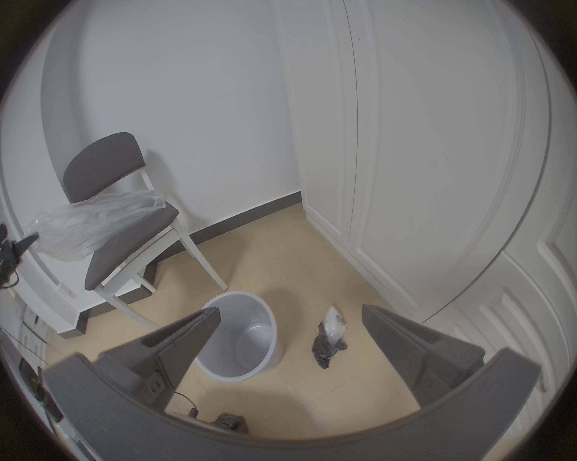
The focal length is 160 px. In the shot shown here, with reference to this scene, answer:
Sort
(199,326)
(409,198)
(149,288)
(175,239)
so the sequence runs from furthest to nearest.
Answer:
1. (149,288)
2. (175,239)
3. (409,198)
4. (199,326)

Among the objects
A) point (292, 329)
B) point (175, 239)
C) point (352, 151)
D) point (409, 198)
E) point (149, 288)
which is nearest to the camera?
point (409, 198)

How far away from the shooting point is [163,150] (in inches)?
23.58

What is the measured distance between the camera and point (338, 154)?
45.1 centimetres

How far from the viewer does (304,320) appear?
1.729 feet

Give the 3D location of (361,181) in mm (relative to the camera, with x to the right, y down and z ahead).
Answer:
(215, -142, 413)

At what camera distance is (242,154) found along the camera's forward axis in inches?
31.33

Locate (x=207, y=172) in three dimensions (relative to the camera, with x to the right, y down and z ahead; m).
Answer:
(-0.446, -0.320, 0.768)

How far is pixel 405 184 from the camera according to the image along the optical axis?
0.940ft

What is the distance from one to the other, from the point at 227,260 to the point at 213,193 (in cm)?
40.0

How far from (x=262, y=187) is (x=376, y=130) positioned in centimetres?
76.2

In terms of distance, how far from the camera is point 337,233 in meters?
0.657

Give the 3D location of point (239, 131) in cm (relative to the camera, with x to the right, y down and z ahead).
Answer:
(-25.5, -52.7, 72.0)

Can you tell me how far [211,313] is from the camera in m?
0.077

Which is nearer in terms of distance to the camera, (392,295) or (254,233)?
(392,295)

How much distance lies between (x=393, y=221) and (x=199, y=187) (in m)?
0.915

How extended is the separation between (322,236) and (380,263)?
1.334ft

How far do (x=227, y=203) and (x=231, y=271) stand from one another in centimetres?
42.2

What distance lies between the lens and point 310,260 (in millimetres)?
738

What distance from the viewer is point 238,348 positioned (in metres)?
0.462

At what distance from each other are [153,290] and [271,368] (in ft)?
2.603

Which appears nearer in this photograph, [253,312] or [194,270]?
[253,312]
